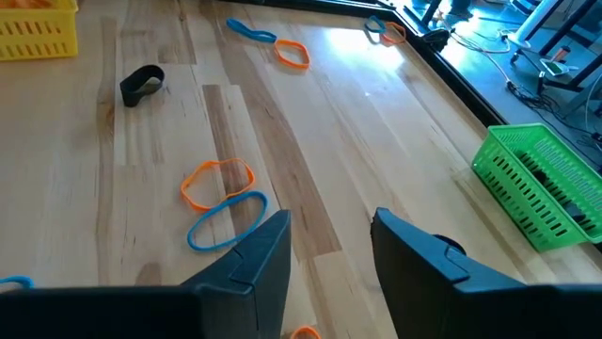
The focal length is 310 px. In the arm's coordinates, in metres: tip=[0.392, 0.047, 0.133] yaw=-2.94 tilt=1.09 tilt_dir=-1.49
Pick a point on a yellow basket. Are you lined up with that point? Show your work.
Yellow basket: at (39, 36)
Where the gripper would land if lowered vertically: (273, 325)
Offset right in the image ≈ -0.251 m
Offset up in the image ≈ 0.228 m
Image right, in the arm's axes = (cos(yaw), sin(yaw)) = (cos(-2.94), sin(-2.94)) = (-0.980, -0.200)
Image up, in the arm's axes = (-sin(yaw), cos(yaw)) = (0.200, -0.980)
Move = offset right × image right + offset up × image up = -0.251 × (-0.980, -0.200) + 0.228 × (0.200, -0.980) = (0.292, -0.173) m
New position = tip + move = (0.392, 0.047) + (0.292, -0.173) = (0.684, -0.126) m
Distance to move = √(0.292² + (-0.173)²) = 0.339 m
Lined up (within 0.02 m)? 0.339 ≥ 0.02, so no
